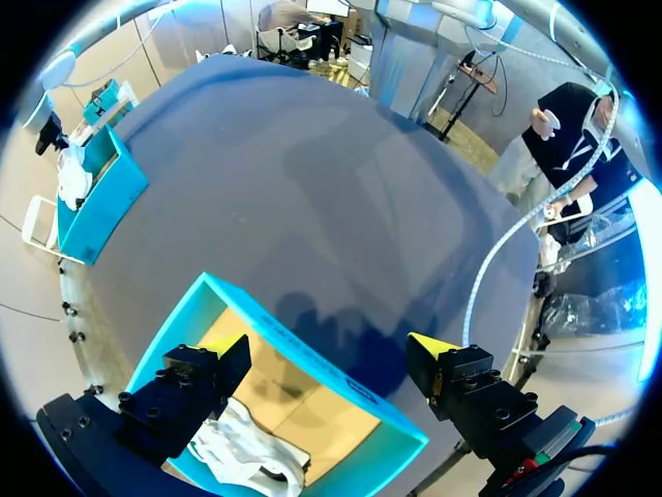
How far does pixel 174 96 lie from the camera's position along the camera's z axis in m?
0.540

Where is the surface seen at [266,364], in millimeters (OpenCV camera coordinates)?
(-108, 191, 330)

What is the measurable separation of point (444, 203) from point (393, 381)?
406 millimetres

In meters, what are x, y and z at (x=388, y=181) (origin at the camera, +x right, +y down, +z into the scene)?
(0.133, -0.161, 0.463)

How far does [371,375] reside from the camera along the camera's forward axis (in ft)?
1.126

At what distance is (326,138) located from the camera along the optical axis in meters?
0.487

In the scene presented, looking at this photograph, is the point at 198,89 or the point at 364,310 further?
the point at 198,89

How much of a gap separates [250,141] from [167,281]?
14.98 inches

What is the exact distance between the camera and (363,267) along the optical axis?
40.0cm

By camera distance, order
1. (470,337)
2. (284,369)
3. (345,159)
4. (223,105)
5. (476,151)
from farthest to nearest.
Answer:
(476,151), (223,105), (345,159), (470,337), (284,369)

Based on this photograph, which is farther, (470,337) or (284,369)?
(470,337)

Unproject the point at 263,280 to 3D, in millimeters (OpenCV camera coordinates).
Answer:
(-118, 48, 378)

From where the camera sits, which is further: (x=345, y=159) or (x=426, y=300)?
(x=345, y=159)

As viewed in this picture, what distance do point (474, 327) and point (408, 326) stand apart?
6.78 inches

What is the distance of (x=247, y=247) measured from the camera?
15.46 inches

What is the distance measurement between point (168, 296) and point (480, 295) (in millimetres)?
671

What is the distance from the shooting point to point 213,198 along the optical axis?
418 mm

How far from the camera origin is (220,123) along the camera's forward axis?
0.488 m

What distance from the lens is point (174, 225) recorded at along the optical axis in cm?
39.3

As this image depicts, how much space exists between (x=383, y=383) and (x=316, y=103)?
0.717 m

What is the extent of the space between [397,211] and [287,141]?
1.018 ft

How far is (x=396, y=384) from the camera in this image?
0.340 meters

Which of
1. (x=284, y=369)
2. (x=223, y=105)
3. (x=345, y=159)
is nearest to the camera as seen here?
(x=284, y=369)
